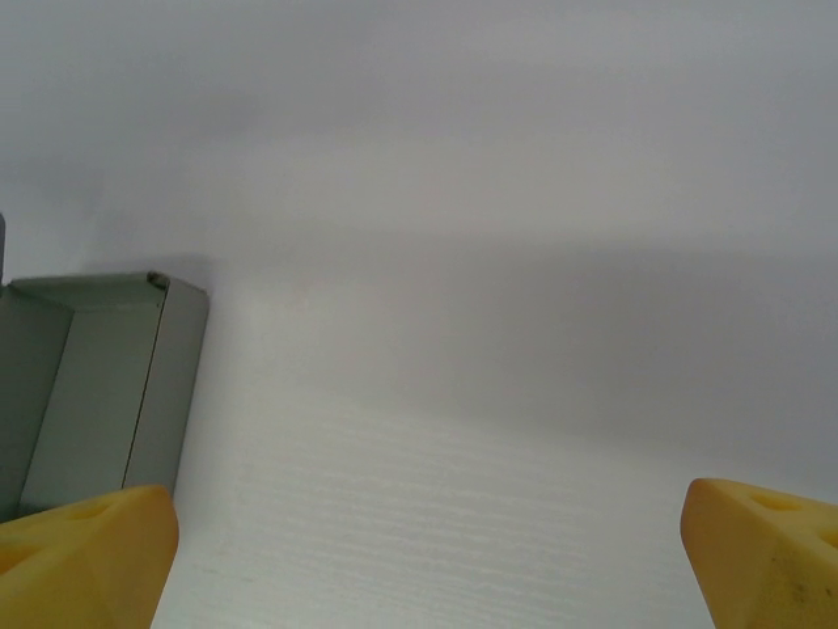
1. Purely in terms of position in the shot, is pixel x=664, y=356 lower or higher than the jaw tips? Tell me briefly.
In the shot, pixel x=664, y=356 appears higher than the jaw tips.
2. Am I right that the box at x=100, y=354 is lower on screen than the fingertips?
No.
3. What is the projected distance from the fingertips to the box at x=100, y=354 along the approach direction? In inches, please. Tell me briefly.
7.4 inches more.
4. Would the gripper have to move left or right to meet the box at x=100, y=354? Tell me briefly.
Left, that's it.
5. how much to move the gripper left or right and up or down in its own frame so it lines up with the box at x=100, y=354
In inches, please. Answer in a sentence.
Go 7.5 inches to the left and 3.1 inches down.
